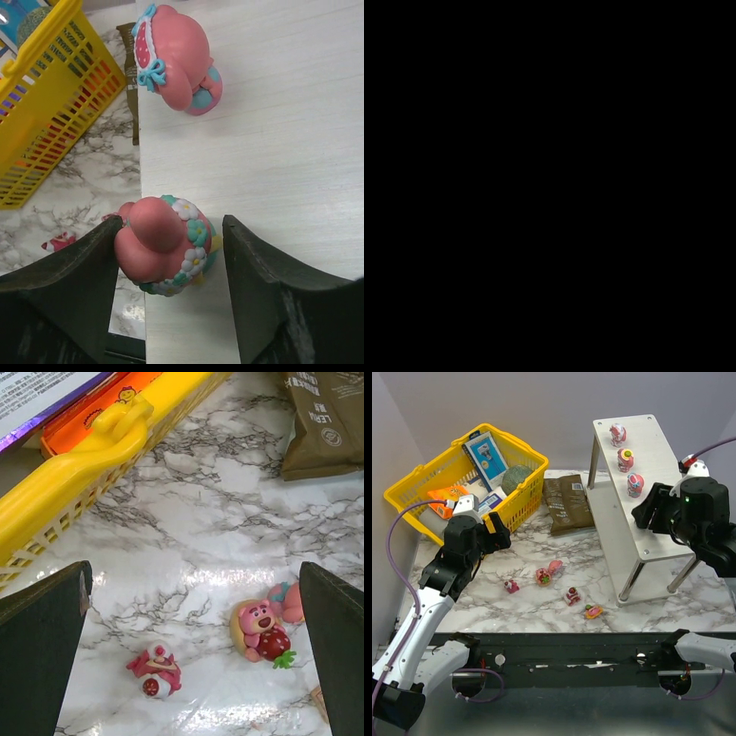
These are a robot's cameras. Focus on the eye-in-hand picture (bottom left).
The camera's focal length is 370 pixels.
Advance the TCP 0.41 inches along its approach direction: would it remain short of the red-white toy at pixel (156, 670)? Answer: yes
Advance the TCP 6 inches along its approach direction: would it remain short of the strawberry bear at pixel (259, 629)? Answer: no
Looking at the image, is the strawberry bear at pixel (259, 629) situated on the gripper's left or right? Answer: Right, no doubt.
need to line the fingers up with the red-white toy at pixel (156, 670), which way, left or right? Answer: The red-white toy at pixel (156, 670)? left.
